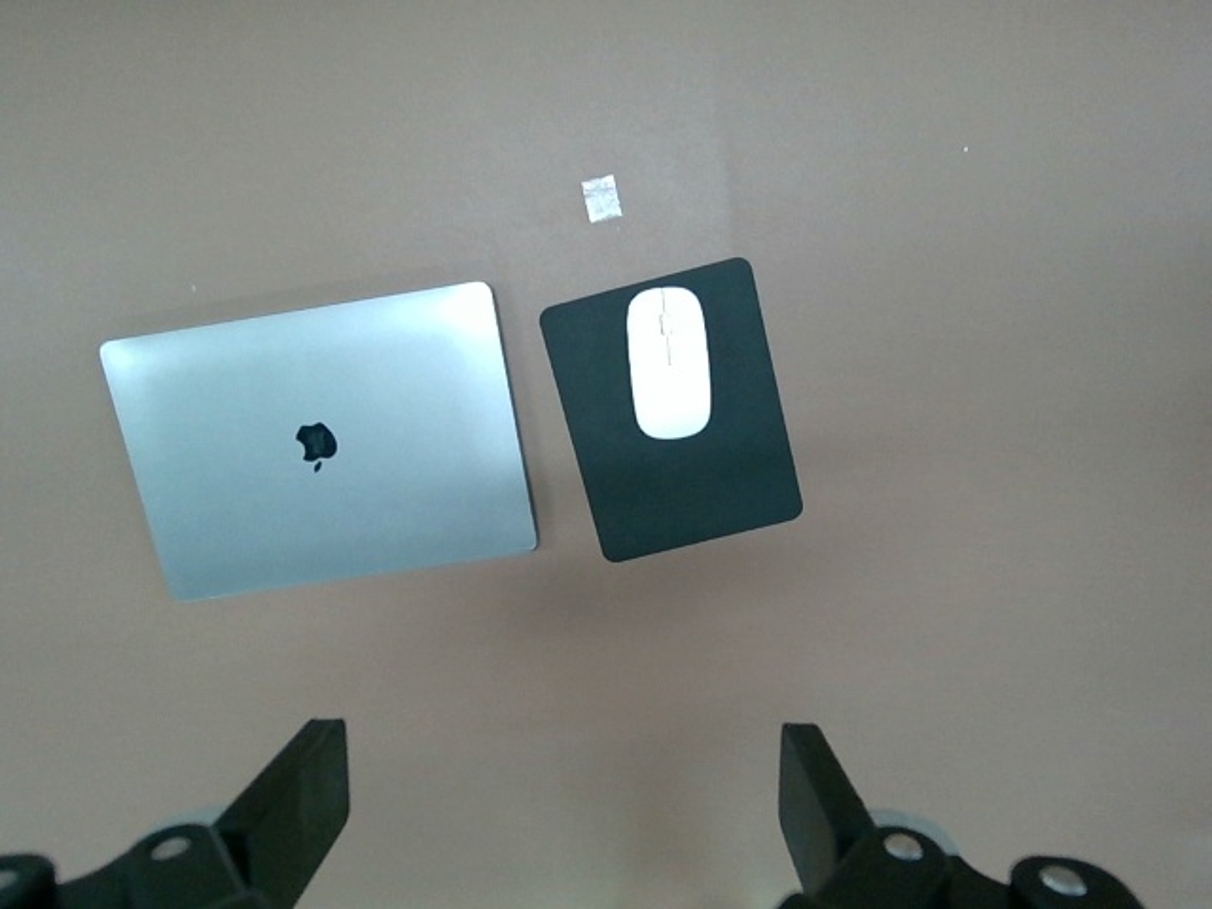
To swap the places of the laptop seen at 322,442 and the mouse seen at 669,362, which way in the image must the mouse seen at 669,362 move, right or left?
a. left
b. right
a
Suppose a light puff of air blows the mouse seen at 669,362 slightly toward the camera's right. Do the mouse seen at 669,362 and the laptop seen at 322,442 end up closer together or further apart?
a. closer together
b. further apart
b
